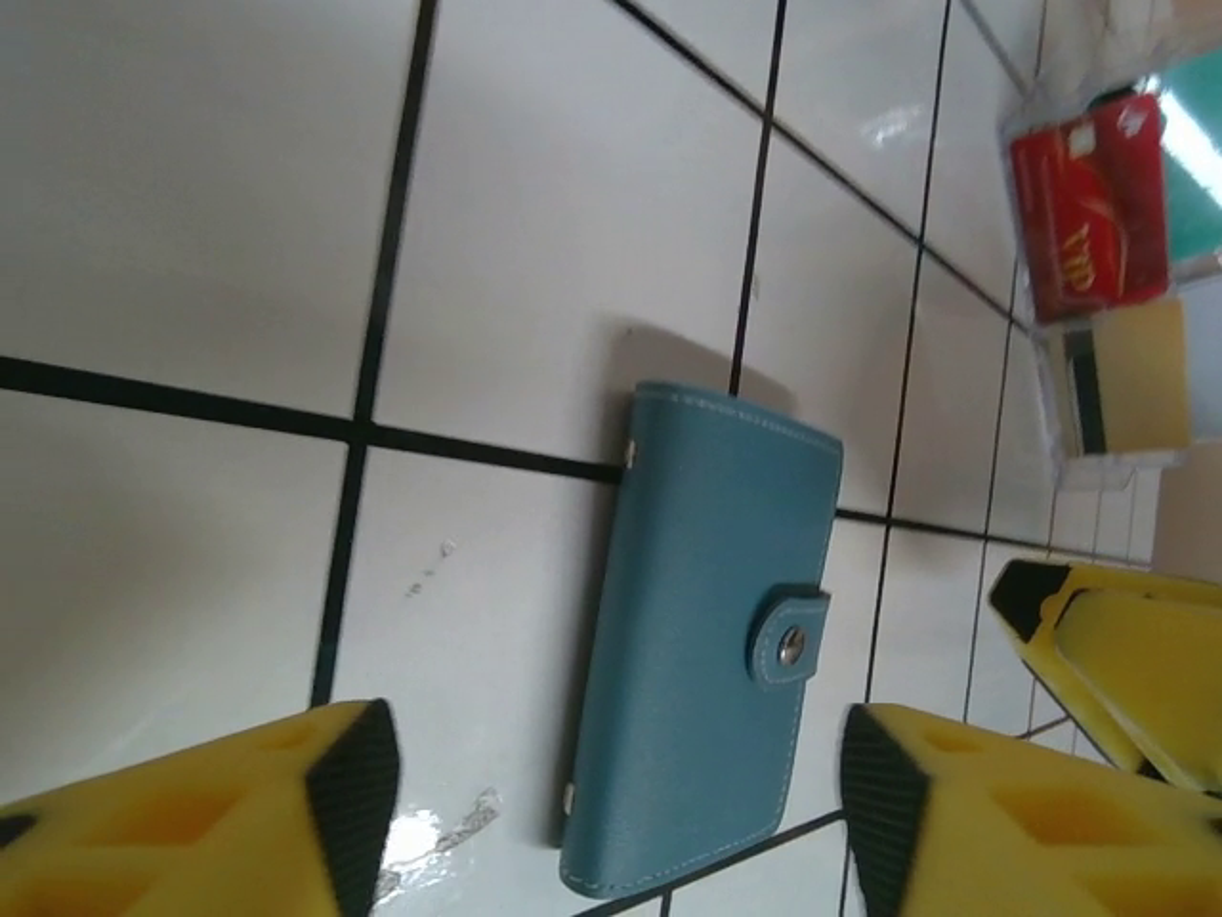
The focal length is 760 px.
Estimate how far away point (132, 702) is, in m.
0.103
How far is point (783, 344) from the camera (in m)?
0.211
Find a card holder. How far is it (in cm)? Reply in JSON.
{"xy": [715, 602], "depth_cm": 16.4}
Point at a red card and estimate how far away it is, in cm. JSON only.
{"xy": [1089, 172], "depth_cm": 31.5}
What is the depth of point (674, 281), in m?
0.177
